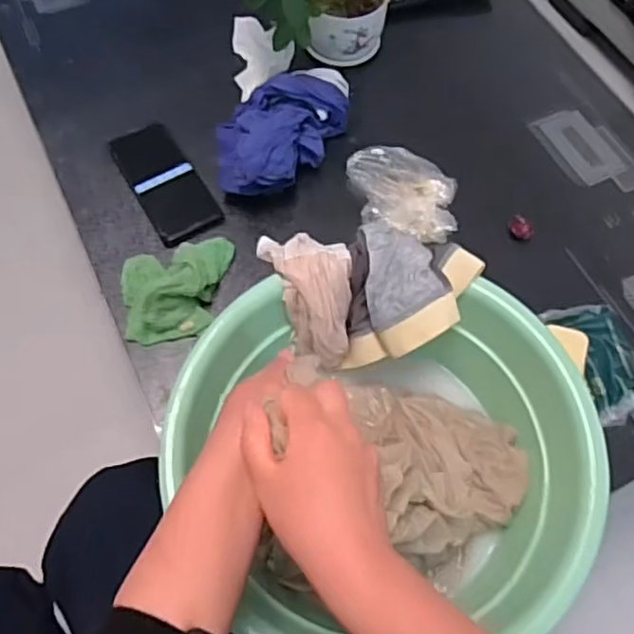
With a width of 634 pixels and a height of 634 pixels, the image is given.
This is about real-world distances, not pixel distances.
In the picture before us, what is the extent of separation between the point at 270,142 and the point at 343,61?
215 millimetres

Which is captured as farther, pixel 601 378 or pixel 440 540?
pixel 601 378

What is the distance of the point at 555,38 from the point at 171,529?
80.3 centimetres

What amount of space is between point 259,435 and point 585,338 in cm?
42.6

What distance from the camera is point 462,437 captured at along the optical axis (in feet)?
1.991

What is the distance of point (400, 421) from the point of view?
0.619 m

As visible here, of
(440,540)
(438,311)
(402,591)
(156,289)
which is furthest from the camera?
(156,289)

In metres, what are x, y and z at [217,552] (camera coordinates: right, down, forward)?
(-0.055, 0.131, 0.366)

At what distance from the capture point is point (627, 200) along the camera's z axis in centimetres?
78.3

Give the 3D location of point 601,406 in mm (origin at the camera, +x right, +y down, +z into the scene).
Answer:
(288, 91, 667)

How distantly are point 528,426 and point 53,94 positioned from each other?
2.283 ft

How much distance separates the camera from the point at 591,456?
53.3cm

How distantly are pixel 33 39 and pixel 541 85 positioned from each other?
2.220 feet

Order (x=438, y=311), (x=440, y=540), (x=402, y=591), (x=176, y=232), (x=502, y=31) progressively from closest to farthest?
(x=402, y=591)
(x=440, y=540)
(x=438, y=311)
(x=176, y=232)
(x=502, y=31)

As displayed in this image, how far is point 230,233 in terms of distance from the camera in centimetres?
75.7

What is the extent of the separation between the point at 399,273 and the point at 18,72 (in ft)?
1.997

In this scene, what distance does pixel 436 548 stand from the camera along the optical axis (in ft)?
1.623

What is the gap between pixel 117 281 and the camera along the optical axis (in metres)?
0.731

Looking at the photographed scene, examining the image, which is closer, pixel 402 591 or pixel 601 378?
pixel 402 591

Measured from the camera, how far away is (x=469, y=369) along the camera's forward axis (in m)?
0.639

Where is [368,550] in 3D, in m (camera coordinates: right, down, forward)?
(0.028, 0.124, 0.352)

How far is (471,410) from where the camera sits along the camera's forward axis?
25.26 inches

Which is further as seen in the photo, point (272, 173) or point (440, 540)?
point (272, 173)
